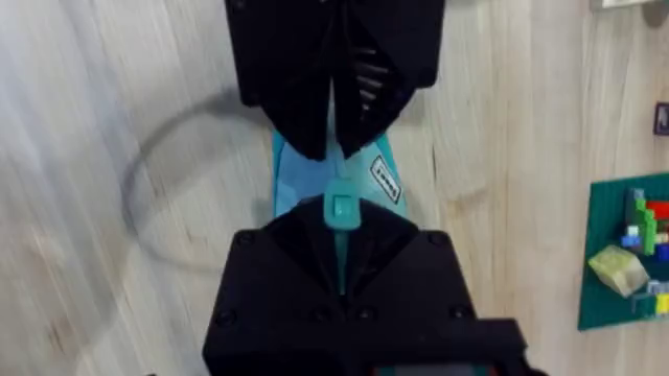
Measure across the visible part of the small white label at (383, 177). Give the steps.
Actual span ≈ 2.8 cm
Endpoints: (374, 161), (398, 200)
Span in pixels = √((398 - 374)² + (200 - 161)²) = 46 px
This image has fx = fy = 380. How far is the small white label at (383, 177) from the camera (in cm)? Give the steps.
Distance = focal length · actual span / span in pixels = 380 · 2.8 / 46 = 23.1 cm
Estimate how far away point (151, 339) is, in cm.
32.7
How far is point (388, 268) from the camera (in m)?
0.15
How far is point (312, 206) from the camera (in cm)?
18.6
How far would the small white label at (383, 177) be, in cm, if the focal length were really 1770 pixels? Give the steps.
Distance = focal length · actual span / span in pixels = 1770 · 2.8 / 46 = 107.7 cm
